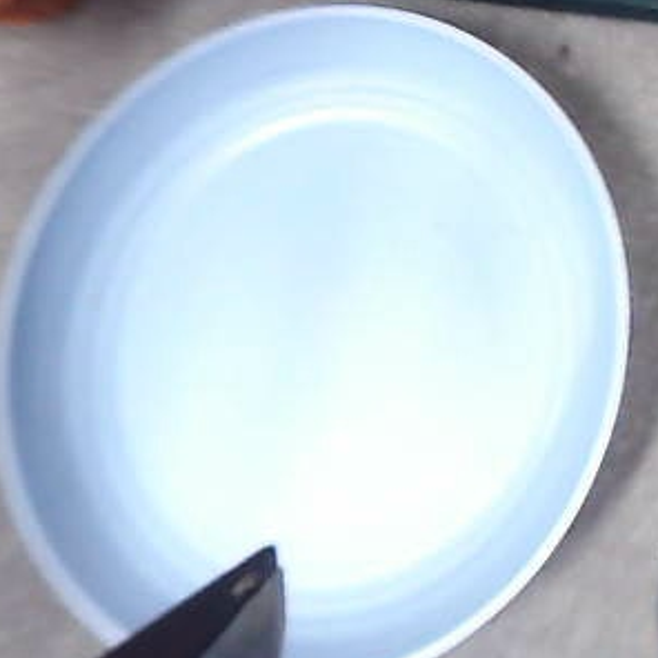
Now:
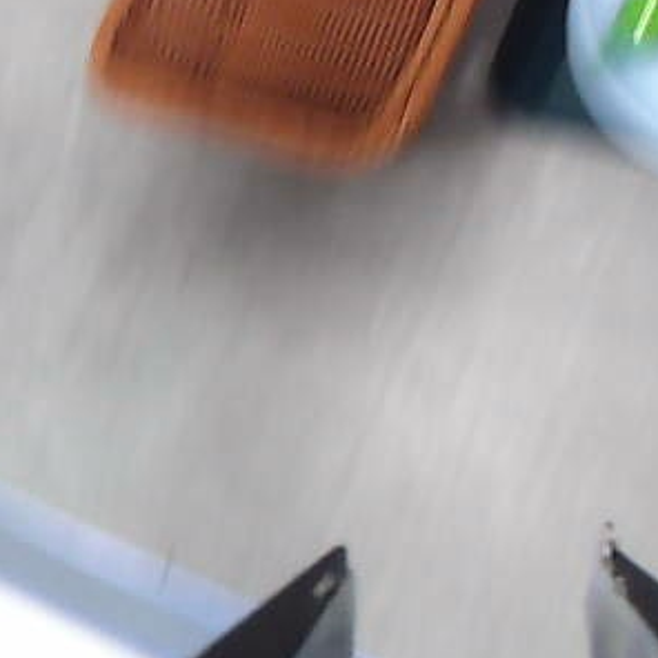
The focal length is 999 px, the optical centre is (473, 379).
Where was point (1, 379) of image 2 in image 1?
out of view
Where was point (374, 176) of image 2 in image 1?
[34, 35]
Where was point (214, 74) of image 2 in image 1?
out of view
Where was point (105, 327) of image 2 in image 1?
out of view
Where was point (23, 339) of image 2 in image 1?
out of view
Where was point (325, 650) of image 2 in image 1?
on the gripper
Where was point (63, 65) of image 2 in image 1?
out of view
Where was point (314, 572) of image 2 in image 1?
on the gripper
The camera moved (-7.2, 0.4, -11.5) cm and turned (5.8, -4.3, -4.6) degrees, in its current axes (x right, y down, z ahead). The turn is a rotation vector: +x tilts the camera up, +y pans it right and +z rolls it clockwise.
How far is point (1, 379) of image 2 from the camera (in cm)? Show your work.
Match in image 1: out of view, so can't triangulate
Depth by eye ≈ 55.4 cm
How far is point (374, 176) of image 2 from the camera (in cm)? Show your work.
Match in image 1: (34, 35)
Lens distortion: small
With the camera's turn undone = (34, 35) rotated by (-5.8, 4.3, 4.6) degrees = (155, 124)
Disparity in x = 155 - 374 = -219 px
Pixels from centre = 155 - 473 = -318 px
Depth = (focal length × move right - pixels from centre × move ahead) / disparity = (999 × (-7.2) - (-318) × (-11.5)) / (-219) = (-7192.8 - 3657) / (-219) = -10849.8 / (-219) = 49.5 cm
